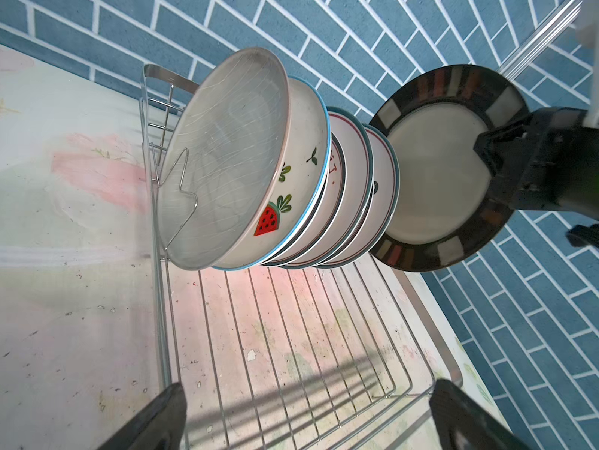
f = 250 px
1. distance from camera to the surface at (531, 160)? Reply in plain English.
The surface at (531, 160) has a depth from the camera of 156 mm.
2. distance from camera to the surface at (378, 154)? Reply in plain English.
The surface at (378, 154) has a depth from the camera of 298 mm.
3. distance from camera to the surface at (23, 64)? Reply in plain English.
The surface at (23, 64) has a depth from the camera of 349 mm.
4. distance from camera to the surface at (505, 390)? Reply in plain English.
The surface at (505, 390) has a depth from the camera of 543 mm.
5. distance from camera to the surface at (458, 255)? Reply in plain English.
The surface at (458, 255) has a depth from the camera of 248 mm.
